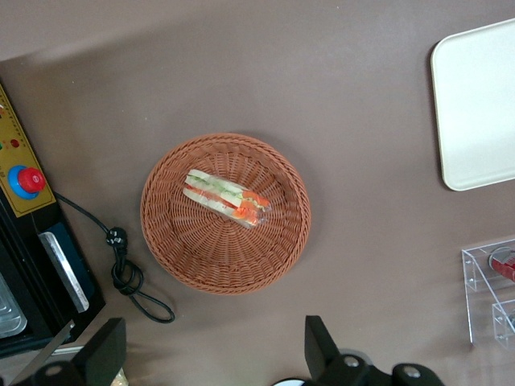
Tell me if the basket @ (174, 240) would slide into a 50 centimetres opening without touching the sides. Yes.
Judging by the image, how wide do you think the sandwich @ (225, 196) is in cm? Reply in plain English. Best guess: 5.8 centimetres.
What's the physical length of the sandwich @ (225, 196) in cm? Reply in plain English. Approximately 14.7 centimetres.
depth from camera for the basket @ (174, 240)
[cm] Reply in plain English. Roughly 57.2 centimetres from the viewpoint.
